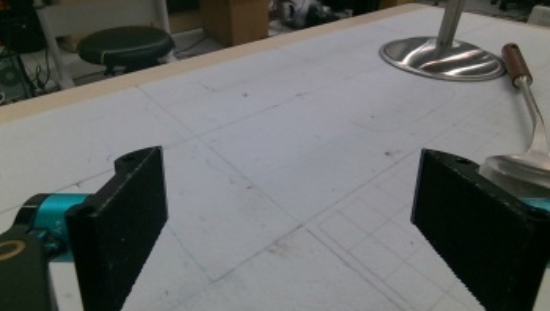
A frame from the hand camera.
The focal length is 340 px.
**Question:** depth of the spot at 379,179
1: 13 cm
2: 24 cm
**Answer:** 2

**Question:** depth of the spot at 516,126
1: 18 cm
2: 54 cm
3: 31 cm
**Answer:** 3

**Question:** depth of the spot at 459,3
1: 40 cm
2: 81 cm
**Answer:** 1

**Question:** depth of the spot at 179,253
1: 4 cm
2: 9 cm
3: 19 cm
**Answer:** 3

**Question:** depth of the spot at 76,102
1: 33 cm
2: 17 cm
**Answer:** 1

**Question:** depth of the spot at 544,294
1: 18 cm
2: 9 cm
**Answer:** 1

